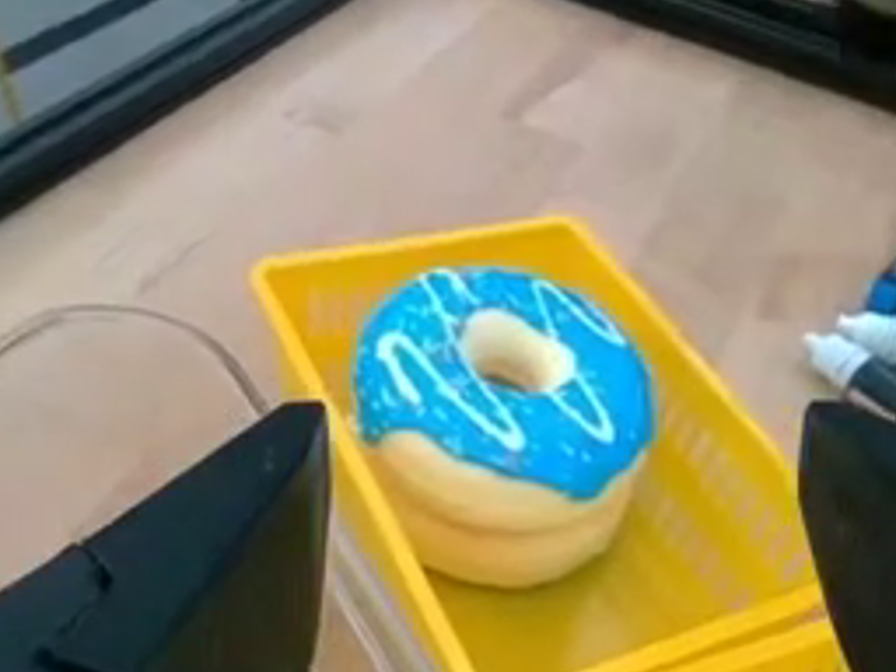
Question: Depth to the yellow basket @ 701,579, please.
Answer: 12.5 inches.

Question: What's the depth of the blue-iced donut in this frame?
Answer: 11.2 inches.

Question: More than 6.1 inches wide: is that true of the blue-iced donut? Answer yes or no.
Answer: No.

